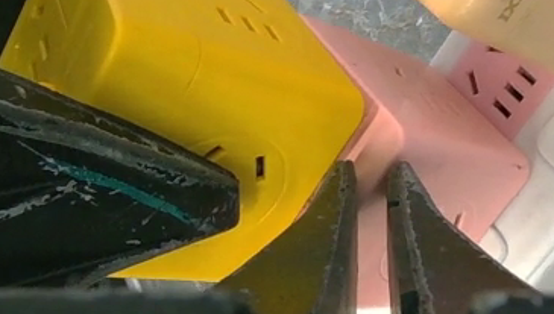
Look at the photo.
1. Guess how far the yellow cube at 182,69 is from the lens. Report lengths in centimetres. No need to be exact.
Around 12 centimetres
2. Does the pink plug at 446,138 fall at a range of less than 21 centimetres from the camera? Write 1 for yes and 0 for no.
1
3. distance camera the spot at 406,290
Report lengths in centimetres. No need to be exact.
Around 8 centimetres
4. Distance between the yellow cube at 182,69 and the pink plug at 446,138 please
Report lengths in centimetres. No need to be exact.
Around 7 centimetres
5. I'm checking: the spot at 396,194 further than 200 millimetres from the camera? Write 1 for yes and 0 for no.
0
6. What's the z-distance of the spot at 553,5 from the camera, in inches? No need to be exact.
Around 6 inches
